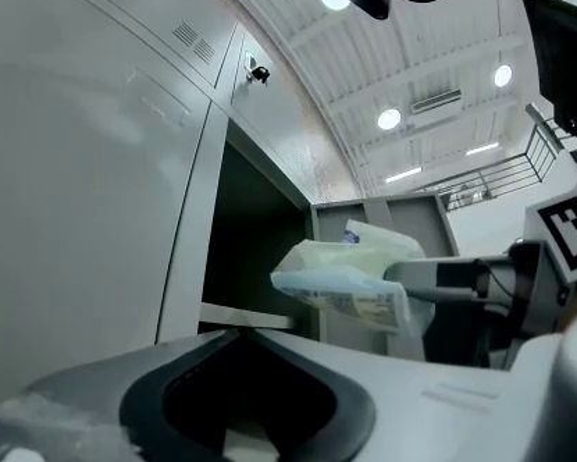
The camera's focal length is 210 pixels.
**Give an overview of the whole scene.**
A robotic gripper holds a pale, crinkled plastic package near an open compartment in a tall grey metal cabinet. Part of a black-rimmed device fills the foreground, and a black-and-white marker is visible at the right. Above are a white ceiling with lights and a metal railing.

**For this image, determine the depth of the bag at [352, 277]. A rough figure will do.**
about 177mm

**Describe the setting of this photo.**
It is an indoor space with a high white ceiling and bright overhead lights.

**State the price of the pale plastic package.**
The photo can't tell me its price.

**Estimate, in the real 3D scene, the distance from the bag at [352, 277] to the point at [364, 91]. A rough figure will do.**
about 5143mm

**does the camera sit more than 7000mm from the point at [376, 128]
Reply YES or NO.**
NO

**Is the point at [175, 27] at a shallower depth than the point at [364, 91]? Reply YES or NO.**
YES

